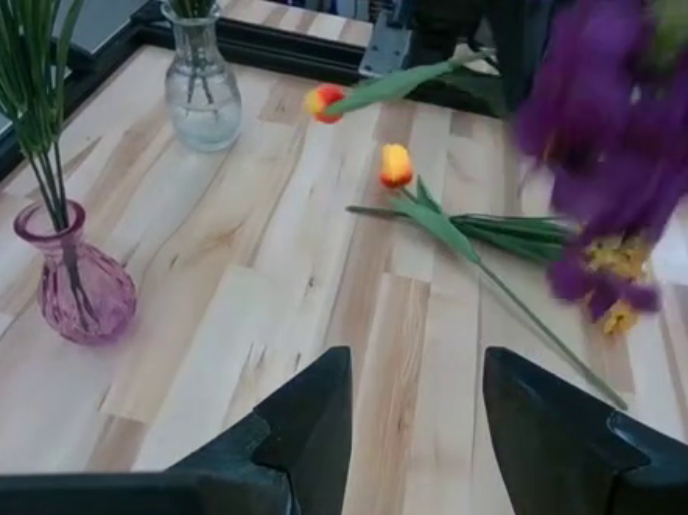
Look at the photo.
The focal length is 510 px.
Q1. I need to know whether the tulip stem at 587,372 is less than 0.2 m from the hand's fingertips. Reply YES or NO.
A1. NO.

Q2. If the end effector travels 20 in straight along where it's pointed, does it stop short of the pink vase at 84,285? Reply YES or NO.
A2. NO.

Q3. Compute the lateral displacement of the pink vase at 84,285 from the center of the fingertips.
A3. Left 19.7 cm.

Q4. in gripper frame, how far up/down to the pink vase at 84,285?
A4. Down 5.6 cm.

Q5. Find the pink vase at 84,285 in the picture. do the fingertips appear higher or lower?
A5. Lower.

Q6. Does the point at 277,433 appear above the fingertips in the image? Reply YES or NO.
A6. NO.

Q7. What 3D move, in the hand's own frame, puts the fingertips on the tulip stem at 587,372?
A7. Right 16.6 cm / down 15.4 cm / forward 26.8 cm.

